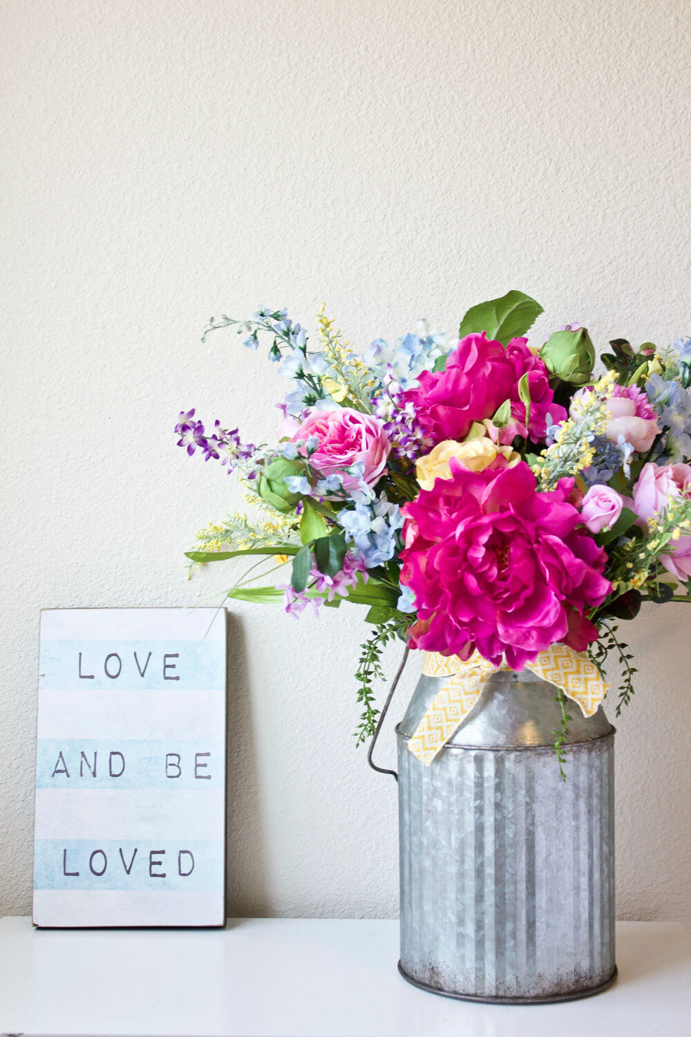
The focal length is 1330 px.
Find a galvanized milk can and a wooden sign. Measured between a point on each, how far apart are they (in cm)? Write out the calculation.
Galvanized milk can: at (508, 848), depth: about 97.1 cm
Wooden sign: at (130, 767), depth: about 116.2 cm
Gap across the image: about 30.8 cm
Depth gap = 116.2 - 97.1 = 19.1 cm
Total distance = sqrt(gap across the image^2 + depth gap^2) = sqrt(30.8^2 + 19.1^2) = 36.2 cm
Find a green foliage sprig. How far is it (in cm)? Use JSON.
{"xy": [374, 672], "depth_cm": 107.6}
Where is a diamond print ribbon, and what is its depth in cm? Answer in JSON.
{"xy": [475, 679], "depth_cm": 97.4}
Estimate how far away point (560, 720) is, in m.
0.980
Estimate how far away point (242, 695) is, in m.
1.188
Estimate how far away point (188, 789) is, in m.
1.154
